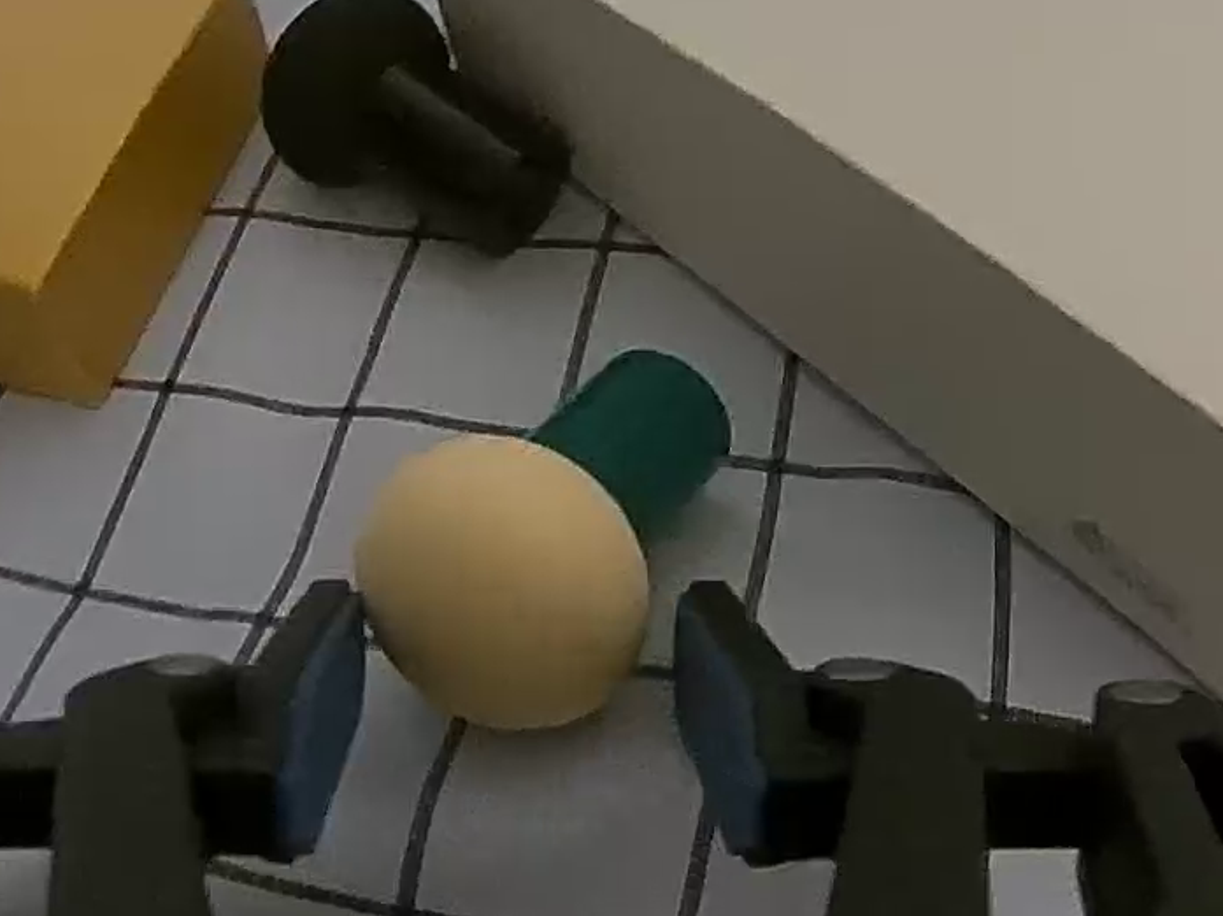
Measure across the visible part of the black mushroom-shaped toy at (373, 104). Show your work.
True span ~ 6.0 cm
Edges: (287, 25), (525, 243)
Span in pixels = sqrt((525 - 287)**2 + (243 - 25)**2) = 323 px
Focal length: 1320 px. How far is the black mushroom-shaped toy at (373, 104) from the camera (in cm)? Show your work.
Depth = focal length * true span / span in pixels = 1320 * 6.0 / 323 = 24.5 cm
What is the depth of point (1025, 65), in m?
0.166
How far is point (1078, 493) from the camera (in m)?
0.159
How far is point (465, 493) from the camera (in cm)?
13.6
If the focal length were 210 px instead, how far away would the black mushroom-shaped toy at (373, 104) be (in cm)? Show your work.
Depth = focal length * true span / span in pixels = 210 * 6.0 / 323 = 3.9 cm
